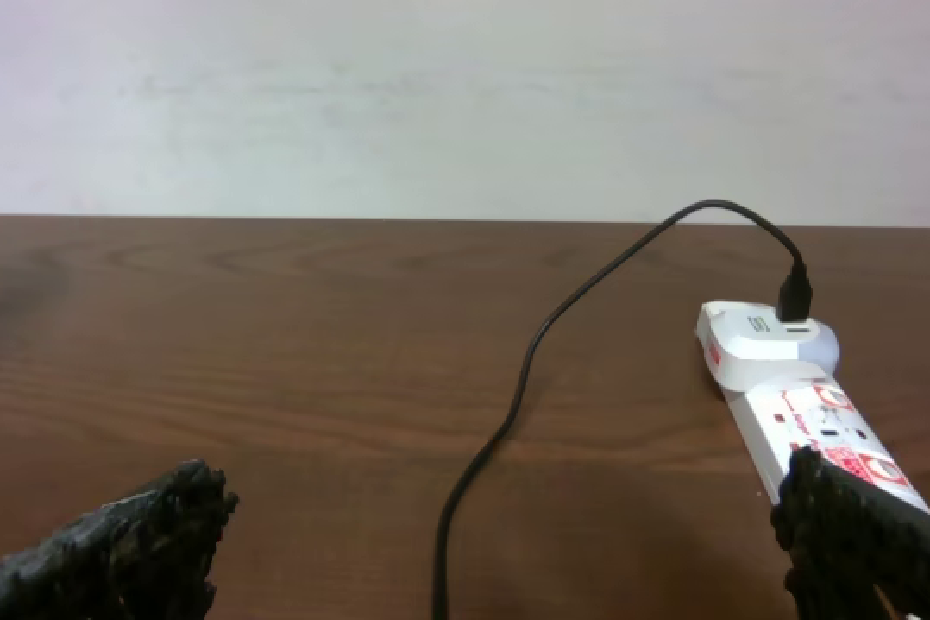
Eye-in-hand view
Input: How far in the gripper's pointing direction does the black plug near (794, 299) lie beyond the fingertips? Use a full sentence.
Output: Along the gripper's pointing direction, the black plug near (794, 299) lies ahead of the fingertips by 22.8 cm.
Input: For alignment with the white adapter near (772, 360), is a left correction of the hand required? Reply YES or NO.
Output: NO.
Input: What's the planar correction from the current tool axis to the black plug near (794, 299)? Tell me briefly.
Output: Go 17.8 cm right and 6.1 cm down.
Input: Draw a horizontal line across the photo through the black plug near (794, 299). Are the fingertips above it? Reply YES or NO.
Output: NO.
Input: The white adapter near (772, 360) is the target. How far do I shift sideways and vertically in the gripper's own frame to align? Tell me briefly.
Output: Move the gripper 16.1 cm right and 8.9 cm down.
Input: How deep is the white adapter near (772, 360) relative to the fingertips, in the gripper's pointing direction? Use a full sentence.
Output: The approach-axis offset between the TCP and the white adapter near (772, 360) is 20.7 cm.
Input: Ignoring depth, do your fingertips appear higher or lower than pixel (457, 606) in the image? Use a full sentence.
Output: The fingertips are higher in the image.
